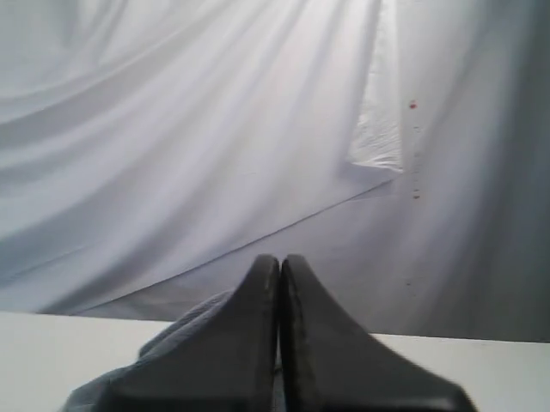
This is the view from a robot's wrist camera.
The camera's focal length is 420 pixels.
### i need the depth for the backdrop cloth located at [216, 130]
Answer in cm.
Around 121.3 cm.

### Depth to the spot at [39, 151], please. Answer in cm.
Its depth is about 130.0 cm.

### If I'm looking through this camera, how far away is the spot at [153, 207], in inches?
That's 50.2 in.

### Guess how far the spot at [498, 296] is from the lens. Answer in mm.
The depth is 1174 mm.

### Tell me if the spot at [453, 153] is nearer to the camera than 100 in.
Yes.

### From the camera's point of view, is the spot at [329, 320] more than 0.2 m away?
No.

